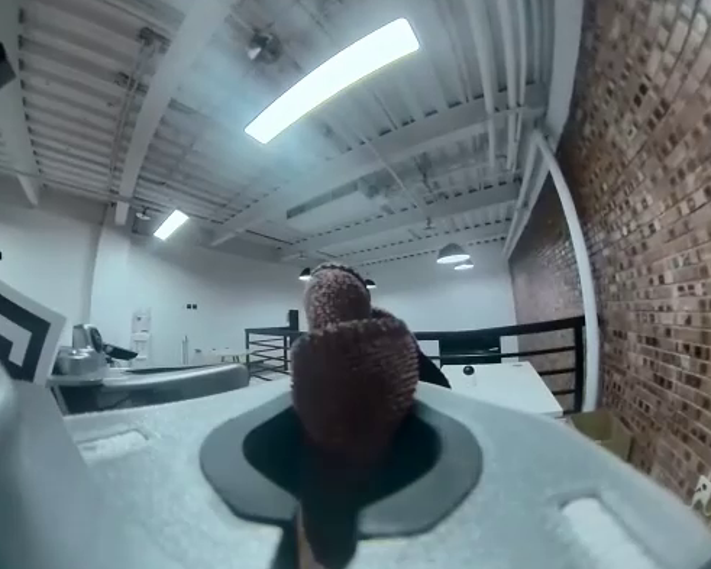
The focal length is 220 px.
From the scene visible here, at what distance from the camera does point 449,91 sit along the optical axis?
1.458m

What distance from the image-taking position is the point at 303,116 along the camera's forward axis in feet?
3.670

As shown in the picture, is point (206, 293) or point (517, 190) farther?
point (206, 293)

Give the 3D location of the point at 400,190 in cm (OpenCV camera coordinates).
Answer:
(59.5, -122.2, 267.1)

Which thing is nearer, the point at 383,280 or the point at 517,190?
the point at 517,190

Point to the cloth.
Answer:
(348,359)

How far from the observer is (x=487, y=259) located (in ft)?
20.090

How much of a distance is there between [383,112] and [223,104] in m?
1.497

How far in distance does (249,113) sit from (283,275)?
464.4 cm

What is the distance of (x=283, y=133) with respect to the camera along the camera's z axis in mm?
1905

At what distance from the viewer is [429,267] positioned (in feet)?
23.205

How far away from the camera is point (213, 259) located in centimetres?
425.8

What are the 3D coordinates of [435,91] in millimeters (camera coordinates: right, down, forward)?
(731, -1694, 1468)

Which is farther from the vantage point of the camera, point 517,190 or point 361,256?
point 361,256

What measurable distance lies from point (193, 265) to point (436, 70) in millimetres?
5006

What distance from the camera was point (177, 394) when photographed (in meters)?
0.108

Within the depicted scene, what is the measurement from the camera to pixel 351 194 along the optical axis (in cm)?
269.0

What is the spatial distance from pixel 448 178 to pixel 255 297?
15.876ft
